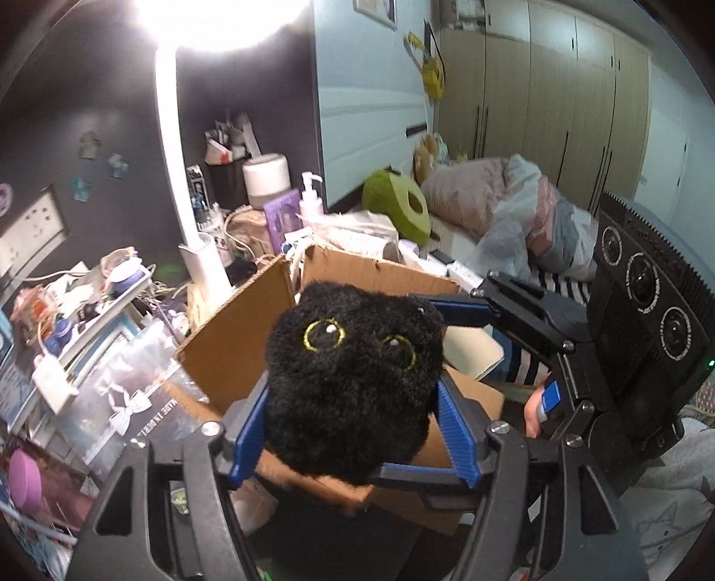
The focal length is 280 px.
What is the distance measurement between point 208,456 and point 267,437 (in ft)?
0.105

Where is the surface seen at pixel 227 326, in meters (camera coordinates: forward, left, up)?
(0.198, 0.101, -0.019)

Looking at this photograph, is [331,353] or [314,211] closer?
[331,353]

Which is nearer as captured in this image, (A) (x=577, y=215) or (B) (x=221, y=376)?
(B) (x=221, y=376)

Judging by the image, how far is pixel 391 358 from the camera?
0.351 feet

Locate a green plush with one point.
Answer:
[398, 210]

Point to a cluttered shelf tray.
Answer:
[90,304]

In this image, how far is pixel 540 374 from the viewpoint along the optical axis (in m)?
0.641

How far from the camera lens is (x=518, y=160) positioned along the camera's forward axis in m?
0.863

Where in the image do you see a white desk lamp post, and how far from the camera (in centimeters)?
[179, 179], 29.4 centimeters

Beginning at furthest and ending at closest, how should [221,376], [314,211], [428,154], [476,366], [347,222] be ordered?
1. [428,154]
2. [314,211]
3. [476,366]
4. [347,222]
5. [221,376]

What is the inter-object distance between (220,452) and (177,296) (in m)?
0.425

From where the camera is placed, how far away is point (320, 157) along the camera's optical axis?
18.65 inches

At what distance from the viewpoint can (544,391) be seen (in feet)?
0.402

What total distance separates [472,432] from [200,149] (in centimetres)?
62.0

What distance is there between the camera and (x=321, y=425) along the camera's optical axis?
0.088 meters

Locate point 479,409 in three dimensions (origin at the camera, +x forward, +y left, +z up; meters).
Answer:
(0.087, -0.045, -0.039)

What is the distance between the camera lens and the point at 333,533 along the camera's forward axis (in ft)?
0.672

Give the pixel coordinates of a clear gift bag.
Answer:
(130, 402)

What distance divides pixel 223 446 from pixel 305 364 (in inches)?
1.72

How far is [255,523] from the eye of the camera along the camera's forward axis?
0.635ft
